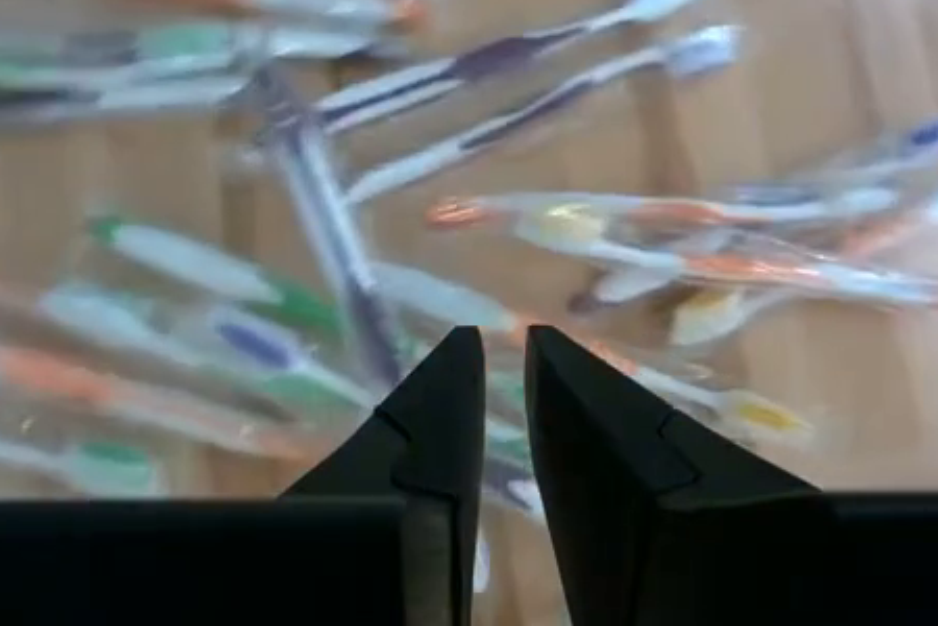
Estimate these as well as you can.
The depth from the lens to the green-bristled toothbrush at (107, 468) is 22.3cm.
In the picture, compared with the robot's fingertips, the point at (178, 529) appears lower.
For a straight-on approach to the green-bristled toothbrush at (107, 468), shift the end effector 12.5cm to the left and 9.1cm down.
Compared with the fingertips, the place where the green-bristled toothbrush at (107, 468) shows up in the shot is lower.
